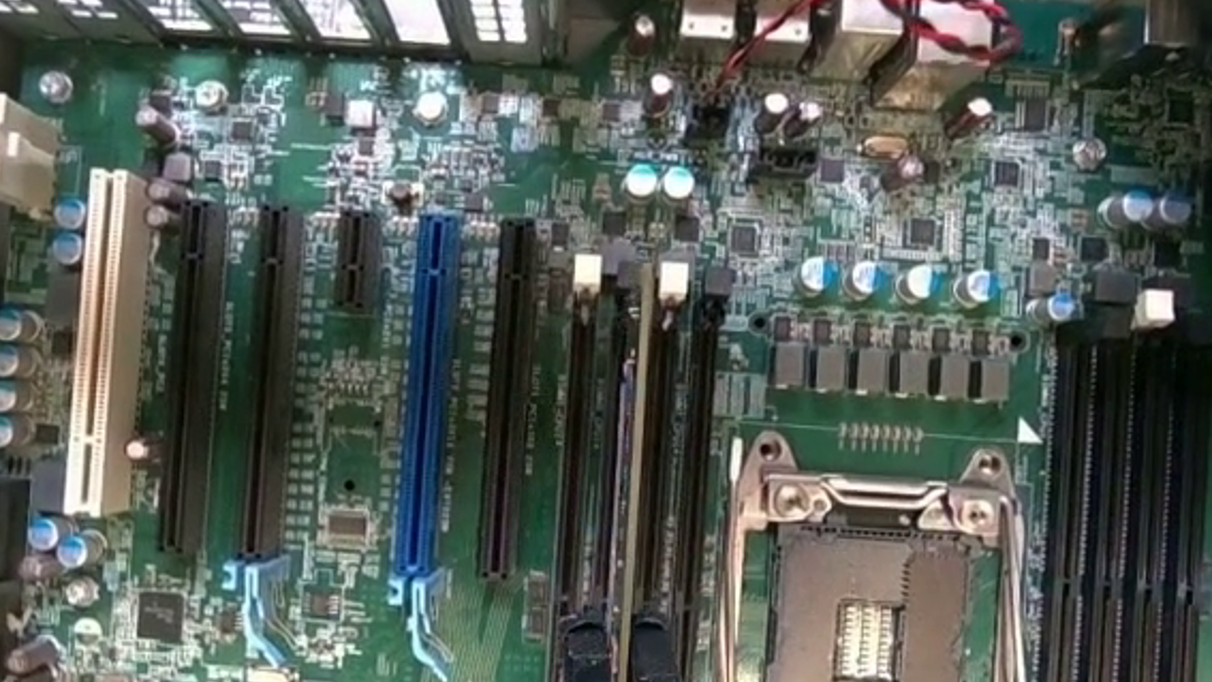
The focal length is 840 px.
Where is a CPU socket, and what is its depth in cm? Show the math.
Position in the image: (868, 614)
Endpoints: (720, 581), (972, 598)
Apparent size = sqrt((972 - 720)**2 + (598 - 581)**2) = 253 px
Actual size ~ 6.5 cm
Depth = focal length * actual size / apparent size = 840 * 6.5 / 253 = 21.6 cm
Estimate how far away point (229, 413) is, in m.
0.217
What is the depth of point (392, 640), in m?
0.216
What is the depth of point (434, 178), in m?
0.219
